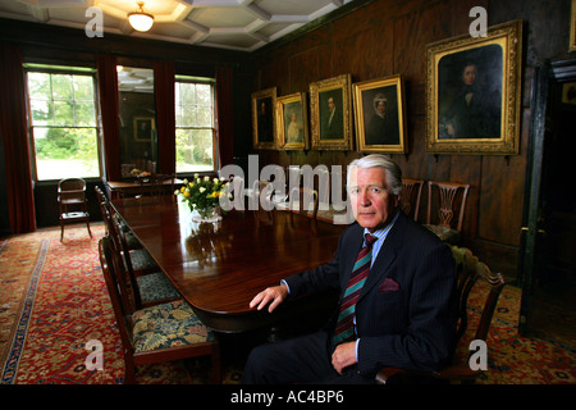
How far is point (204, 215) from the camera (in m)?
3.300
